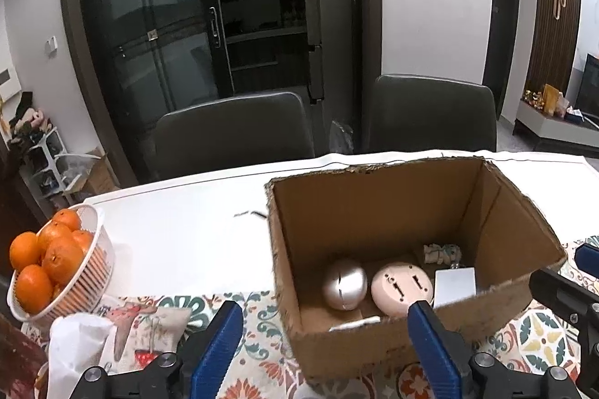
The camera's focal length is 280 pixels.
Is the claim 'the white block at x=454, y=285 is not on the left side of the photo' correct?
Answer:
Yes.
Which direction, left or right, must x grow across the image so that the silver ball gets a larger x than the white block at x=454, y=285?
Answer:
Left.
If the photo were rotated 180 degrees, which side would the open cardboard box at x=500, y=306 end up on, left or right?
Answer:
Left.
